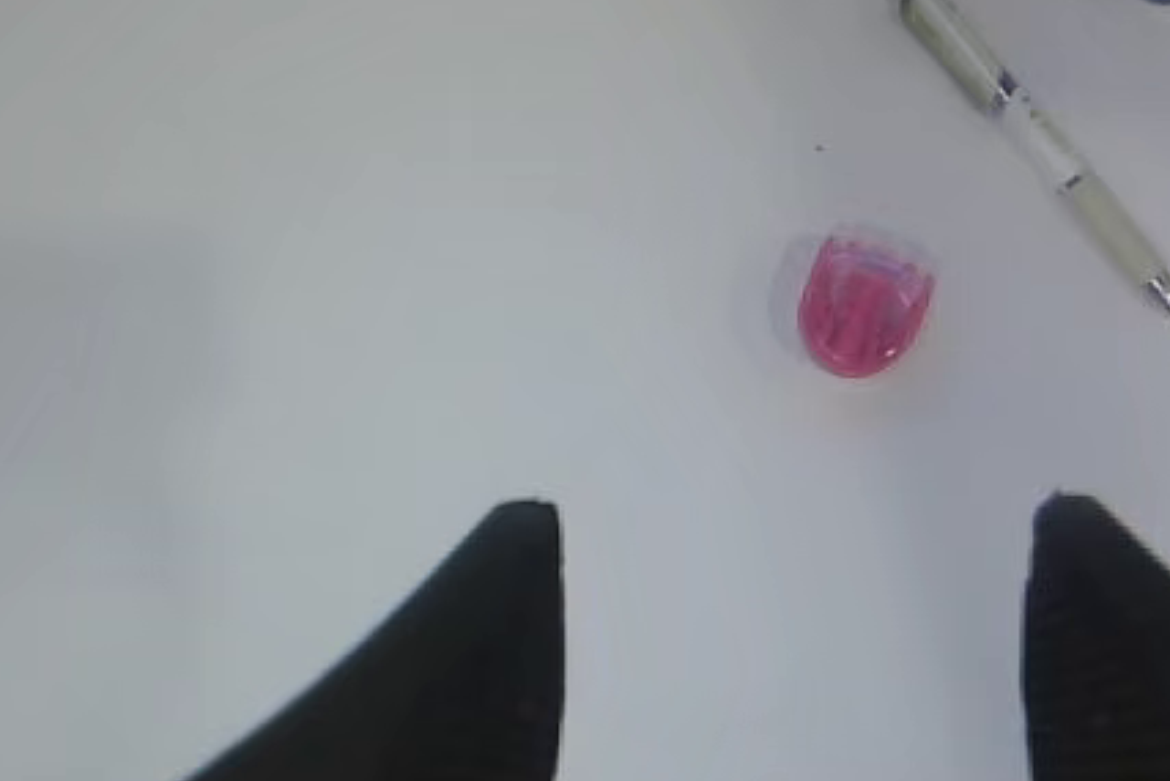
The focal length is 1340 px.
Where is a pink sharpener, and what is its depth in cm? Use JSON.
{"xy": [867, 297], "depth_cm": 40.7}
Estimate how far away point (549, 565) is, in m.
0.113
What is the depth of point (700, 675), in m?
0.399
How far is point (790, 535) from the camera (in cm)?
40.7
